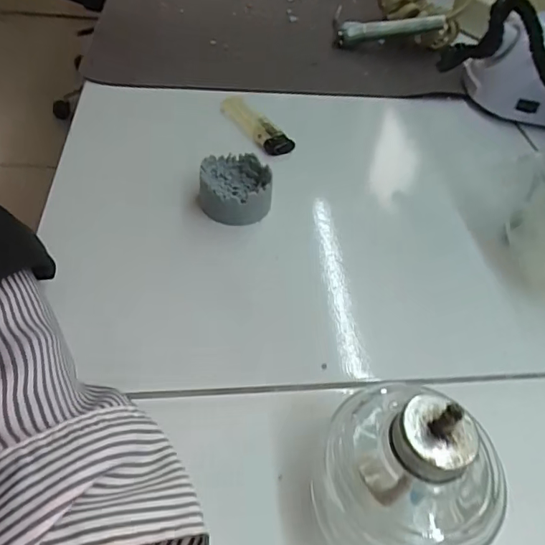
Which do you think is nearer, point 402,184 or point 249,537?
point 249,537

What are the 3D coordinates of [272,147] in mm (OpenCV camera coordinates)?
(0, -98, 380)

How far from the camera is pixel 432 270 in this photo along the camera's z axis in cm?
52.0

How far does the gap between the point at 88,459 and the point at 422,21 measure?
49.6 centimetres

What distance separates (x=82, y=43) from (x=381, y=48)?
1231 millimetres

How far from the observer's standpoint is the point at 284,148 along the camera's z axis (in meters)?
0.380

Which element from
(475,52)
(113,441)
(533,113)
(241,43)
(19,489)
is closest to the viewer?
(19,489)

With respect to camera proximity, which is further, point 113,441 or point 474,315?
point 474,315

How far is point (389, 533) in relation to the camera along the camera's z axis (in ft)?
0.663

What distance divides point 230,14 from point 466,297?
434 mm

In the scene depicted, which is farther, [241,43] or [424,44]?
[241,43]

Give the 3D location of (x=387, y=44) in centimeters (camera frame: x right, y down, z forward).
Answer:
(12.4, -24.4, 52.3)

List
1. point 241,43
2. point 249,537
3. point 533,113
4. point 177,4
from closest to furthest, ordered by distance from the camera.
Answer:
point 249,537, point 533,113, point 177,4, point 241,43

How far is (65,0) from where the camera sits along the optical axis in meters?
1.438

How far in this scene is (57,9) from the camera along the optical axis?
4.950 feet

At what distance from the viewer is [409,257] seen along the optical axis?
521 millimetres

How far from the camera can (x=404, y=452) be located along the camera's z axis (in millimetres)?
175

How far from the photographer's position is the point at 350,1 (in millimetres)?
554

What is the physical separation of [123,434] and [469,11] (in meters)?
0.527

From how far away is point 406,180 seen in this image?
46.1 cm

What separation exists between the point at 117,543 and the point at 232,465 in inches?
3.43

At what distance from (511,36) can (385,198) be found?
0.172 meters

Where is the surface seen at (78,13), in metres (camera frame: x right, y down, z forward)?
(-0.572, -0.762, 1.438)
